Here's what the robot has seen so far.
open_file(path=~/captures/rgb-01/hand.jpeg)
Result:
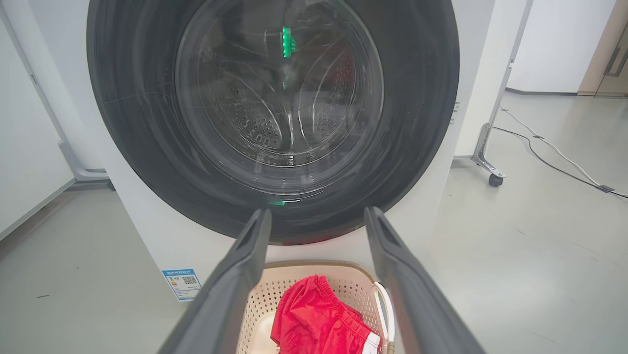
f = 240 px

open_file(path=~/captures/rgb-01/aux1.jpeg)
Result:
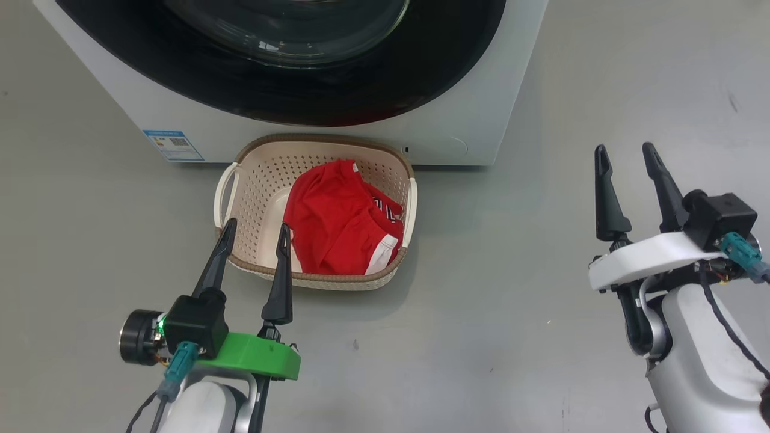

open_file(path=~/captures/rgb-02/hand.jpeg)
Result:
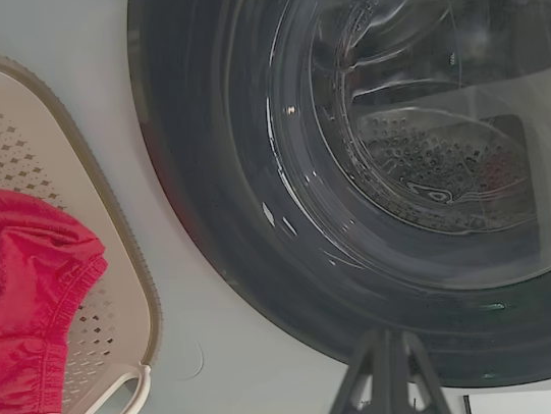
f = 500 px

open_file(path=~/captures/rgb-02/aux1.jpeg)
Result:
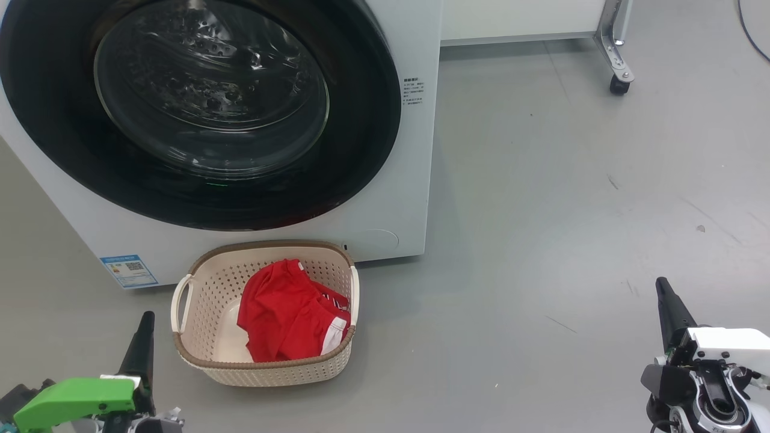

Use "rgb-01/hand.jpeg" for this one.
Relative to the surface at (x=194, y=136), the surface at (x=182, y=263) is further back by 11.1 centimetres.
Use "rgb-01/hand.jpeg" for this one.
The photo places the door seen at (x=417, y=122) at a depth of 33.0 centimetres.
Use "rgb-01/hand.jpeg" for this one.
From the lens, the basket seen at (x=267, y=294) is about 49.8 centimetres away.
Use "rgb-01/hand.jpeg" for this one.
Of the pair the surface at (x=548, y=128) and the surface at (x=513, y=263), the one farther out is the surface at (x=548, y=128).
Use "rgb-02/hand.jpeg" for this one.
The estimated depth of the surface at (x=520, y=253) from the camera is 39.4 centimetres.
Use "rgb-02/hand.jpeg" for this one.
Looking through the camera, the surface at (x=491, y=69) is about 37.5 centimetres away.
